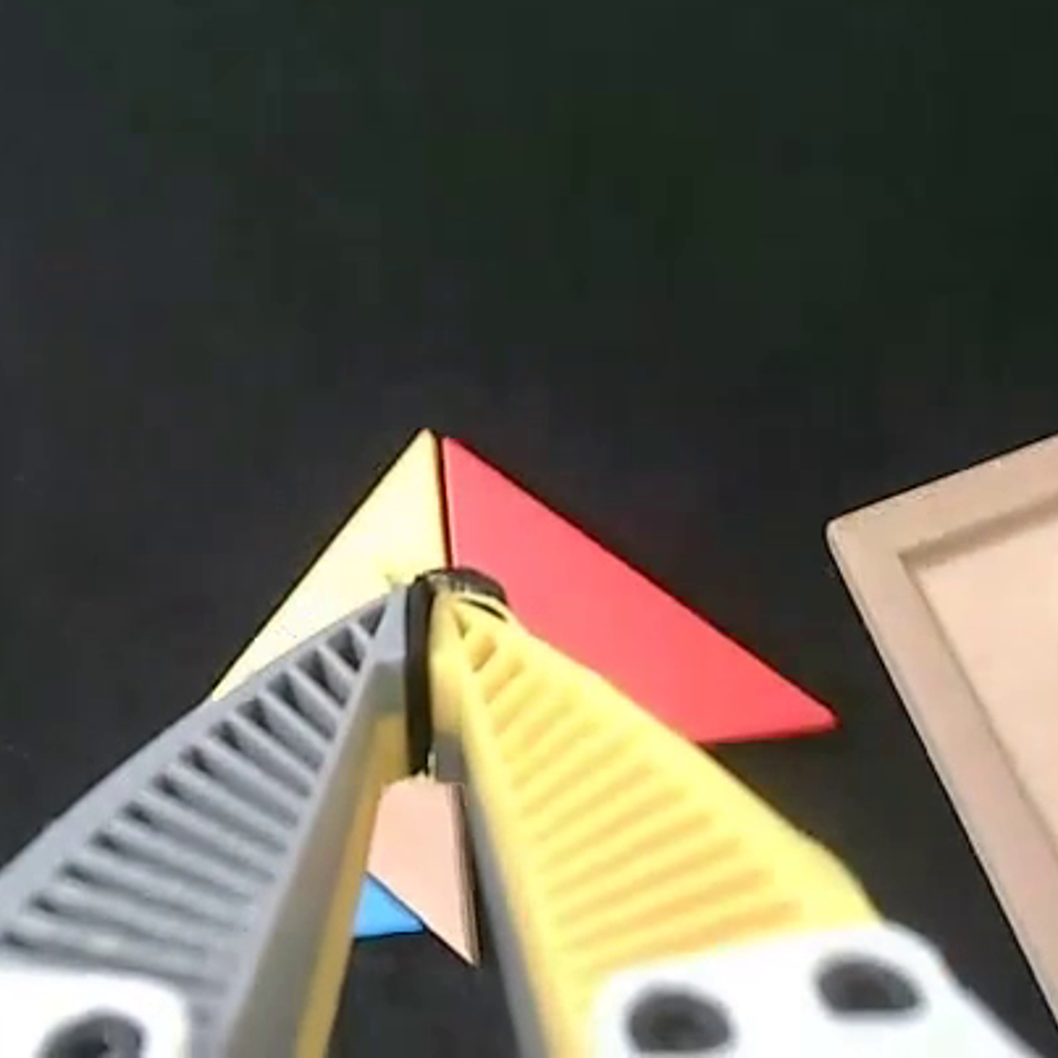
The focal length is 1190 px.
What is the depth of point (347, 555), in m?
0.24
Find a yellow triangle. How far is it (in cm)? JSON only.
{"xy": [392, 539], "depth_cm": 24.1}
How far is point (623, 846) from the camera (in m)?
0.09
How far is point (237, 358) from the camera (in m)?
0.27
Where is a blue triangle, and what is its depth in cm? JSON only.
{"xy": [381, 914], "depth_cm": 21.2}
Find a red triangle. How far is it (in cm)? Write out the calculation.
Location: (573, 592)
Edges: (447, 502), (769, 733)
Span in the image = √((769 − 447)² + (733 − 502)²) = 396 px
Actual span ≈ 7.5 cm
Depth = focal length × actual span ÷ span in the image = 1190 × 7.5 ÷ 396 = 22.5 cm
